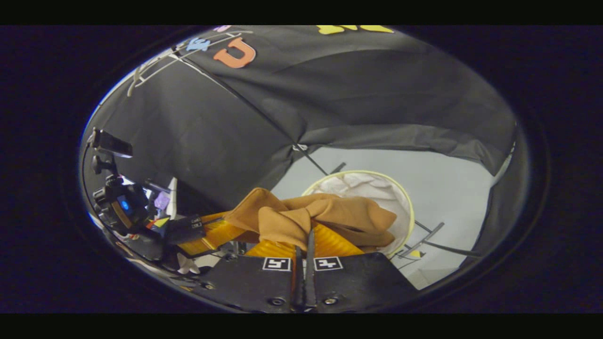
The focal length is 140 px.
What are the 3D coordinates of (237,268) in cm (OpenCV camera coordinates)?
(-3.7, 5.8, 6.0)

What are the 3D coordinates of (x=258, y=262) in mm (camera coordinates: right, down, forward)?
(-26, 56, 68)

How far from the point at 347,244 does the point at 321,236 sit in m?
0.024

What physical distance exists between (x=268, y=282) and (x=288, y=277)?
0.45 inches

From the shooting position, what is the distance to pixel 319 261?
0.071m

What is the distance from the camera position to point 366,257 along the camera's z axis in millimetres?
68

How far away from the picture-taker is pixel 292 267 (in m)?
0.068

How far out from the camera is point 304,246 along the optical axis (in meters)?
0.100

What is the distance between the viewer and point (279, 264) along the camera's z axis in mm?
68

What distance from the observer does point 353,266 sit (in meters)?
0.062

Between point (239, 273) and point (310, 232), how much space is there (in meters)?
0.077

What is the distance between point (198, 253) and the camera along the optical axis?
0.246 meters

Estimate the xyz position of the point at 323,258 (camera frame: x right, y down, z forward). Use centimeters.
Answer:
(1.3, 5.3, 7.2)

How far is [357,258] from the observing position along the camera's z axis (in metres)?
0.069

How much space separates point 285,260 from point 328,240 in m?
0.045

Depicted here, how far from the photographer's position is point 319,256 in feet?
0.276

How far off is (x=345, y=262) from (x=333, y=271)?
1.1 cm
